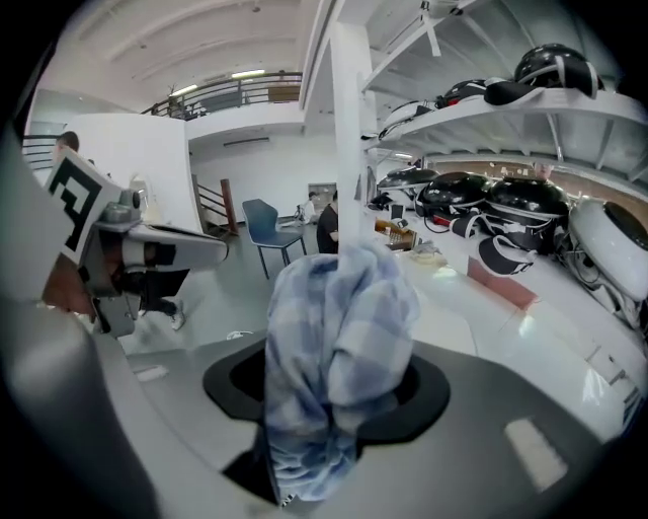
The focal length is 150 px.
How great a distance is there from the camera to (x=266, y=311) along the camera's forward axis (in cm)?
111.8

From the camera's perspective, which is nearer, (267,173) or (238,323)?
(238,323)

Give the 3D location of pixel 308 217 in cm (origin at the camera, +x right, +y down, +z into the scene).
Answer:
(-44.2, -93.1, 350.2)

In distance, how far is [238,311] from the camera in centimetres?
110.9

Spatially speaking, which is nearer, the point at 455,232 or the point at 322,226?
the point at 455,232

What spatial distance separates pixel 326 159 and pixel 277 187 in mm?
1550

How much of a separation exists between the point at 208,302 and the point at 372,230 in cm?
159.0

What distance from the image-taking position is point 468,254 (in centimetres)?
36.2

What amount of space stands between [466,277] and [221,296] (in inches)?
79.79

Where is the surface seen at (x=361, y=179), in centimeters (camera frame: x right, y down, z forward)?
(23.5, -52.4, 96.3)

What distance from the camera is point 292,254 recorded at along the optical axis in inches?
81.19

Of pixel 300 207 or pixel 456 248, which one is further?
pixel 300 207

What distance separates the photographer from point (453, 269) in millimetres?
948

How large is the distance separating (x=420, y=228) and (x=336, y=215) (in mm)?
1129

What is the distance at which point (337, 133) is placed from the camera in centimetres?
96.3

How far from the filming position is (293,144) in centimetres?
347.0

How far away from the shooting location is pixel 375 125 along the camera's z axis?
33.12 inches
